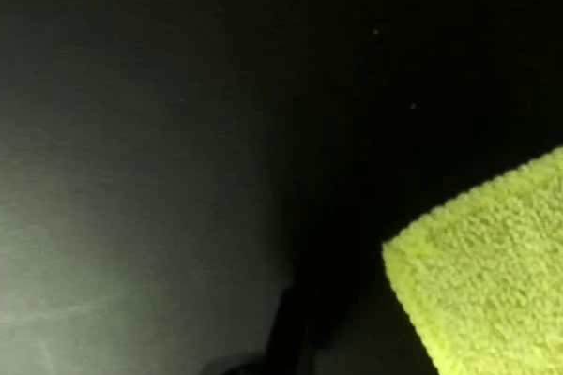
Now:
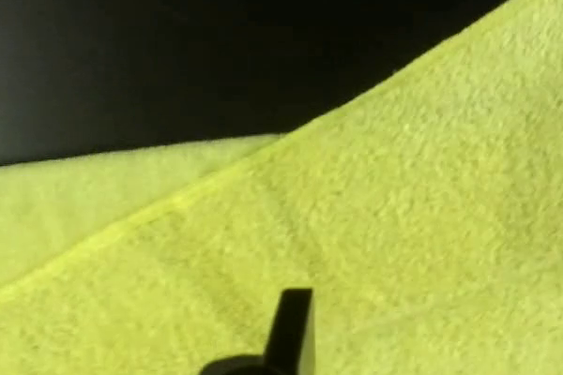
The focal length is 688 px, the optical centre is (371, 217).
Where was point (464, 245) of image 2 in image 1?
out of view
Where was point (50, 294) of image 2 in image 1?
out of view
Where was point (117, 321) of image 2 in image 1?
out of view
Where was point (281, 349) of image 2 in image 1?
on the gripper
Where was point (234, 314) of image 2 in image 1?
out of view
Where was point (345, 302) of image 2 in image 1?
out of view
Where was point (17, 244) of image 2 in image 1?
out of view
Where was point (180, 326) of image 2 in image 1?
out of view
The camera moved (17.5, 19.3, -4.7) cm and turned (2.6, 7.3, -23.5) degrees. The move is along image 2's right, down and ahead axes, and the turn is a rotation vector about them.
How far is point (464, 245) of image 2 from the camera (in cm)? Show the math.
Match in image 1: out of view, so can't triangulate
Depth by eye ≈ 26.0 cm
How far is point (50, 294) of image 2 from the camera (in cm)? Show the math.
Match in image 1: out of view, so can't triangulate
Depth by eye ≈ 25.2 cm
